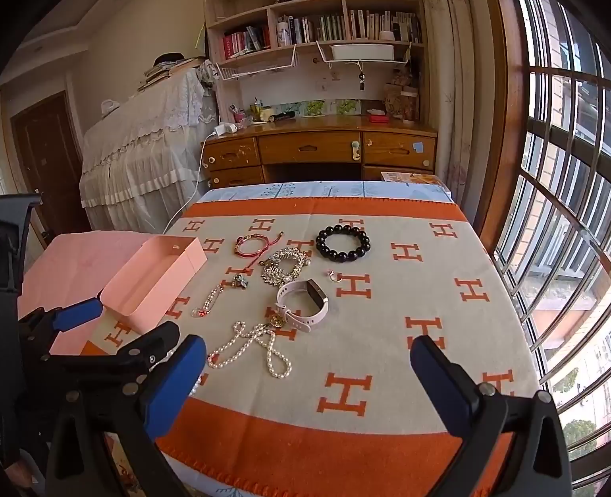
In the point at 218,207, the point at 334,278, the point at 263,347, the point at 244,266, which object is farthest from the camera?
the point at 218,207

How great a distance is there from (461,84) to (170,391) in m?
1.15

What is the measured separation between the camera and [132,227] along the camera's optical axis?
146.7 cm

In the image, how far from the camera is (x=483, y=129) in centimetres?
66.4

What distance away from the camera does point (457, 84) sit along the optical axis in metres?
0.67

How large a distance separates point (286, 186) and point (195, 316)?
0.43m

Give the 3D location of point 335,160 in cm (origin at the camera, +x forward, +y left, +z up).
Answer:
(106.5, -13.7, 40.6)

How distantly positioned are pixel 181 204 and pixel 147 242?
103.2 centimetres

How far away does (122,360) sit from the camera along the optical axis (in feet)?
0.28

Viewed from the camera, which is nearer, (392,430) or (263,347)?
(392,430)

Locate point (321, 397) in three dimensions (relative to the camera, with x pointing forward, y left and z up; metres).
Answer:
(0.203, -0.016, -0.143)

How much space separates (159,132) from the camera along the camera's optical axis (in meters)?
1.14

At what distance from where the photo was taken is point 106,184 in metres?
1.33

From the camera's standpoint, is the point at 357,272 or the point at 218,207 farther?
the point at 218,207

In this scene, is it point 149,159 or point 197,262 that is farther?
point 149,159

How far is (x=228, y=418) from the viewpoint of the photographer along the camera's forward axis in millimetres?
189

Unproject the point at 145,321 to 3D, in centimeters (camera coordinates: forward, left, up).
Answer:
(27.4, 22.4, -9.7)

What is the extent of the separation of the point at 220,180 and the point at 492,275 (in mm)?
1310

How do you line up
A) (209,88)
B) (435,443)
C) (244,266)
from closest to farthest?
1. (435,443)
2. (244,266)
3. (209,88)

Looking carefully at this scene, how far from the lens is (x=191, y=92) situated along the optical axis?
1.08 m

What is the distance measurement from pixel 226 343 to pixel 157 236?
27.2cm

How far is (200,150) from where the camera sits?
1270 mm

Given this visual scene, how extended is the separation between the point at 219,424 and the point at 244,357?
0.274 ft
